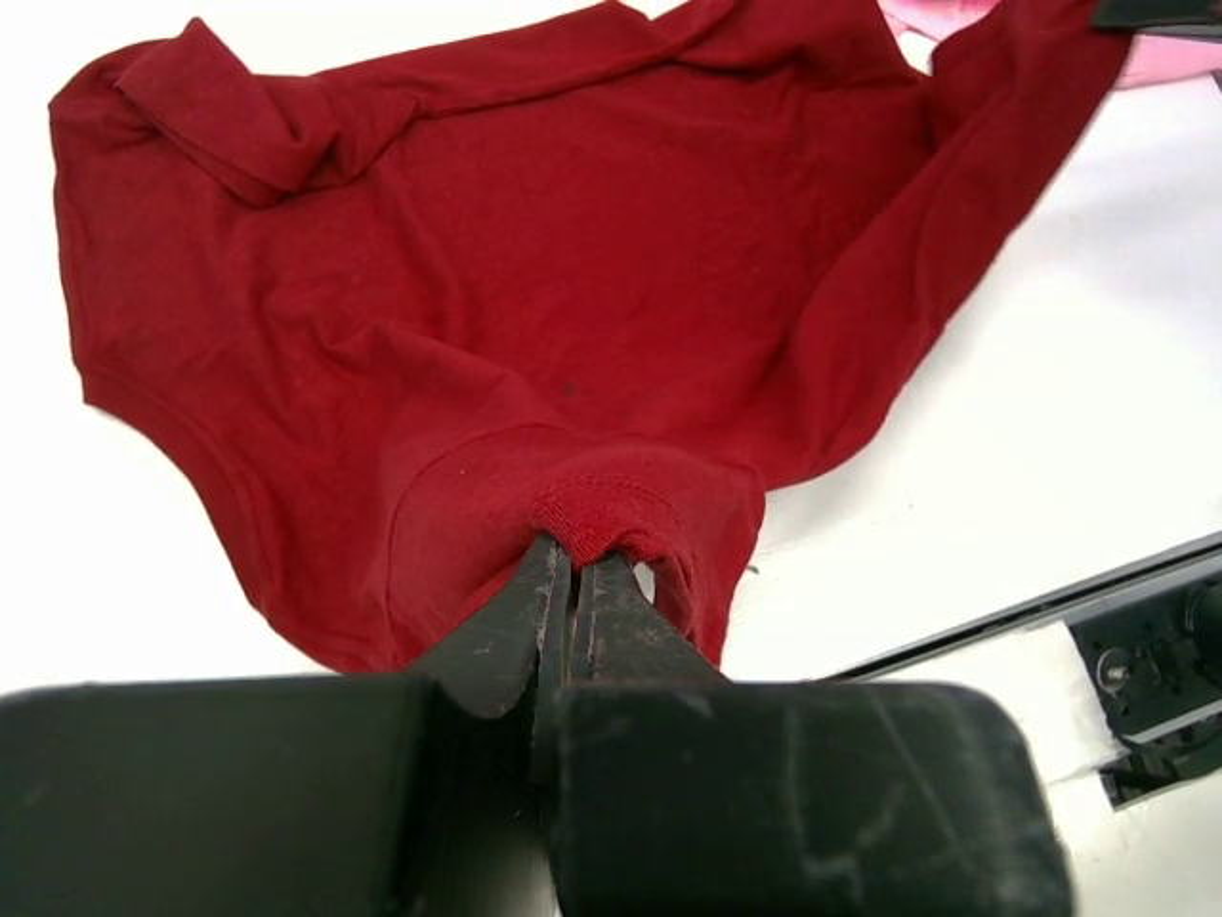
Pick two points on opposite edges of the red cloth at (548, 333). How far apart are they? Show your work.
Physical span ≈ 47.7 cm
Endpoints: (73, 347), (944, 323)
Span in pixels = √((944 - 73)² + (347 - 323)²) = 871 px
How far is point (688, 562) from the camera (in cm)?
14.1
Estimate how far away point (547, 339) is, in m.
0.452
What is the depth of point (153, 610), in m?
0.382
